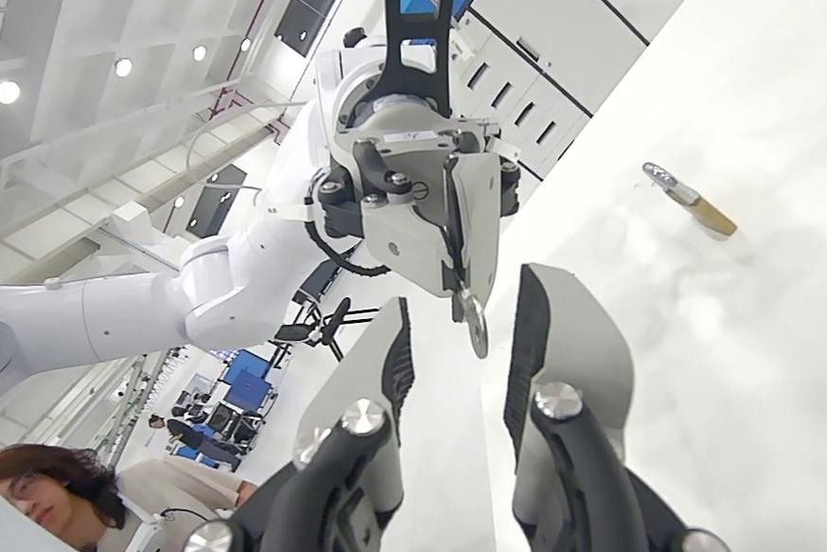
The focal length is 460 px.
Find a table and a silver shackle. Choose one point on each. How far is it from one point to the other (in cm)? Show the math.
Table: at (819, 108), depth ~ 25.6 cm
Silver shackle: at (692, 199), depth ~ 26.6 cm
Offset across the image ~ 9.4 cm
Depth offset = 26.6 - 25.6 = 1.0 cm
Distance = sqrt(offset across the image**2 + depth offset**2) = sqrt(9.4**2 + 1.0**2) = 9.5 cm
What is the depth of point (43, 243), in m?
4.351
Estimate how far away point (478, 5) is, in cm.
178.6
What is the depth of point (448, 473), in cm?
199.8
